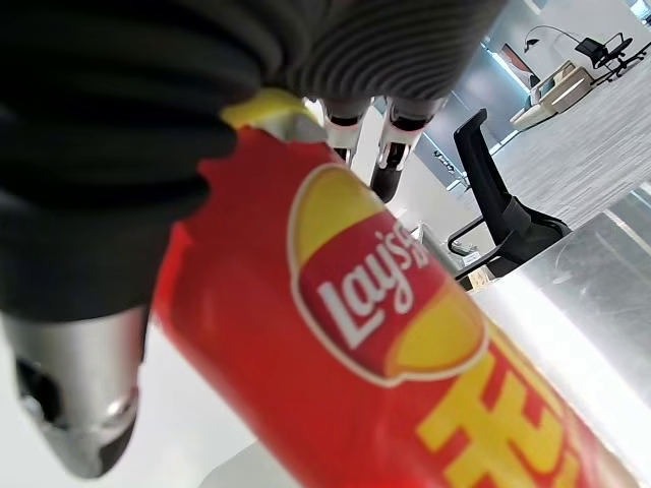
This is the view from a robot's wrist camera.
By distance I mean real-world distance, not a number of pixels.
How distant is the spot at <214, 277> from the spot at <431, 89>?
I get 82 mm.
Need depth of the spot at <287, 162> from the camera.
It's about 80 mm away.
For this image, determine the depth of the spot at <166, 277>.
Approximately 76 mm.
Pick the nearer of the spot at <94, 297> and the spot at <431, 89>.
Looks like the spot at <94, 297>.
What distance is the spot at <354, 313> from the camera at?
I'd say 74 mm.
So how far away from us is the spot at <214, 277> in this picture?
It's 75 mm away.
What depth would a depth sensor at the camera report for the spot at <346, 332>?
Depth: 72 mm.
